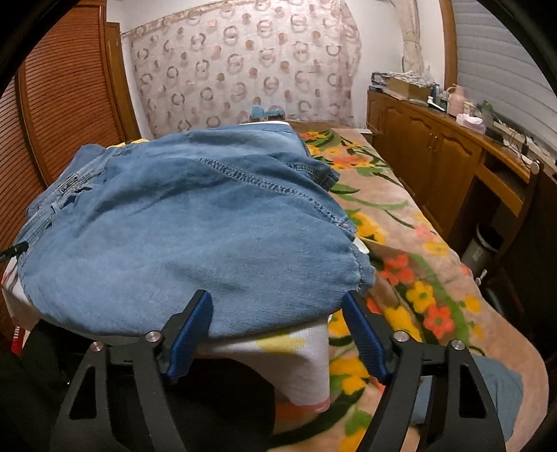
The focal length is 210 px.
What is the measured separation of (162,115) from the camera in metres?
1.71

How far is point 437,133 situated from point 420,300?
3.645 ft

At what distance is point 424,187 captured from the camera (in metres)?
1.17

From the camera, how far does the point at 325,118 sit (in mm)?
1788

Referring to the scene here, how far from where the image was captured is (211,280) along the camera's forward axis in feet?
0.34

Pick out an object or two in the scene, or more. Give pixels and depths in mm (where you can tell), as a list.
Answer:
- floral blanket [411,223]: 556 mm
- jeans [181,236]
- wooden cabinet [425,153]: 1079 mm

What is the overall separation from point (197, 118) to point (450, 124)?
2029mm

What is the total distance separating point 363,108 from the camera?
1710mm

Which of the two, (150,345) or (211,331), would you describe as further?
(211,331)

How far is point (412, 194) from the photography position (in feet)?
4.33

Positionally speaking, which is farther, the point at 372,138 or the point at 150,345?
the point at 372,138

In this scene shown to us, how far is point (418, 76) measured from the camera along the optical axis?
110.4 centimetres

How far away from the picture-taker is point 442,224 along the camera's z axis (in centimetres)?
103.0

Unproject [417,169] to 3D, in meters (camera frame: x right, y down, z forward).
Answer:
(0.927, -0.460, 1.206)

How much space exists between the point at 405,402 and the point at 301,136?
4.214 feet

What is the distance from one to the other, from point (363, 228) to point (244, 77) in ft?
5.88

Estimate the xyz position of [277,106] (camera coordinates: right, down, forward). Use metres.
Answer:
(-0.004, -1.204, 1.747)

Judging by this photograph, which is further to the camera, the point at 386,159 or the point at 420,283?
the point at 386,159
